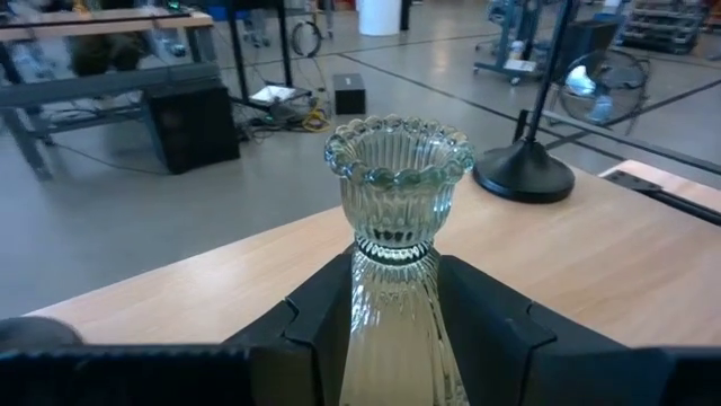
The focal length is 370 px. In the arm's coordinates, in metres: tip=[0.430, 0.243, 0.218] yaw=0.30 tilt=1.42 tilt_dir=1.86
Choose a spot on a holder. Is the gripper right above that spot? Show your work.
Holder: at (397, 244)
Going straight down, the gripper lands at: (397, 270)
Offset right in the picture ≈ -0.002 m
Offset up in the picture ≈ -0.006 m (as if seen from straight overhead; perspective puts the point's pixel above the landing spot)
Picture right, in the arm's axes = (cos(yaw), sin(yaw)) = (cos(0.30), sin(0.30)) = (0.955, 0.296)
Picture up, in the arm's axes = (-sin(yaw), cos(yaw)) = (-0.296, 0.955)
Move = offset right × picture right + offset up × picture up = -0.002 × (0.955, 0.296) + (-0.006) × (-0.296, 0.955) = (0.000, -0.006) m
Goal = tip + move = (0.430, 0.243) + (0.000, -0.006) = (0.430, 0.237) m
Length of the move = √(0.000² + (-0.006)²) = 0.006 m
Lined up (within 0.02 m)? 0.006 < 0.02, so yes
